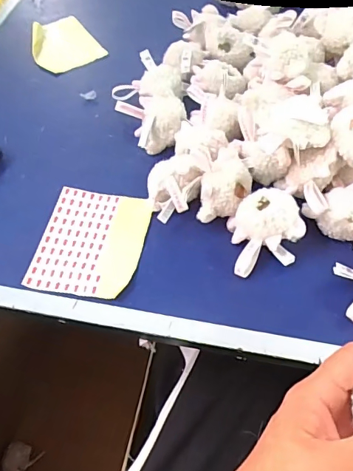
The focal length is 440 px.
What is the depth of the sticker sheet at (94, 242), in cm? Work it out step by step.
Opposite edges: (41, 237), (141, 252)
True span ≈ 10.0 cm
Span in the image = √((141 - 41)² + (252 - 237)²) = 101 px
Depth = focal length × true span / span in the image = 440 × 10.0 / 101 = 43.6 cm
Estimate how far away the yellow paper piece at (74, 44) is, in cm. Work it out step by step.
Opposite edges: (31, 52), (107, 52)
True span ≈ 11.0 cm
Span in the image = 107 - 31 = 76 px
Depth = focal length × true span / span in the image = 440 × 11.0 / 76 = 63.7 cm
